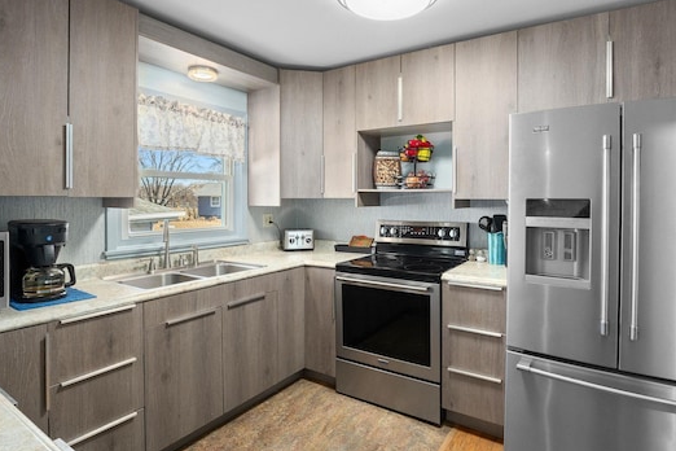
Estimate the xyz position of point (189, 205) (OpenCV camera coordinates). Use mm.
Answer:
(-1067, -147, 2880)

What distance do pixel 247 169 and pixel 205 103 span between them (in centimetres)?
61

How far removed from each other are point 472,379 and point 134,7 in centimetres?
271

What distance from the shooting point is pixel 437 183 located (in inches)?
118

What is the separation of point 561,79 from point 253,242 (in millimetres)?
2444

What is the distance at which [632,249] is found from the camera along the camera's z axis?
159 centimetres

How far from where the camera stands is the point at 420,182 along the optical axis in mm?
2840

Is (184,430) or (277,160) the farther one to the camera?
(277,160)

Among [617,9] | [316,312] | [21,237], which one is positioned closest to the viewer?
[21,237]

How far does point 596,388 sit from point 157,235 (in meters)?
2.55

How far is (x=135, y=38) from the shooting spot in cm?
208

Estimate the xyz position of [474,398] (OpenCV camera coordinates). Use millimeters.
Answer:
(766, 966, 2236)

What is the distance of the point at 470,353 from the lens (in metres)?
2.23

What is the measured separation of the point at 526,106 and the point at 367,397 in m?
2.06

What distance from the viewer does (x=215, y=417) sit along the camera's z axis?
2.26m

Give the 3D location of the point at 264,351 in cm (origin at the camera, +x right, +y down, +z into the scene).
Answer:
(-47, 80, 257)

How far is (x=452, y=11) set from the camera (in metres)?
2.16

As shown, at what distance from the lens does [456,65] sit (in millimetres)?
2519

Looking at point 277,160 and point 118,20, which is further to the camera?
point 277,160

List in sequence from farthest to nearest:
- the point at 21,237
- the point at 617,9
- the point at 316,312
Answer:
the point at 316,312, the point at 617,9, the point at 21,237

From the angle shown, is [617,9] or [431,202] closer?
[617,9]

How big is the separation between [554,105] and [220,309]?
87.1 inches

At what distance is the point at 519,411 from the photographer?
1889 mm
